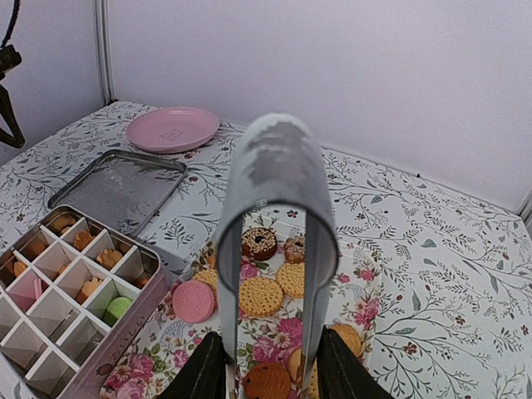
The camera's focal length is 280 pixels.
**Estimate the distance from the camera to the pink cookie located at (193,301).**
about 263 mm

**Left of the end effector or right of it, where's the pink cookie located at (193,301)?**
left

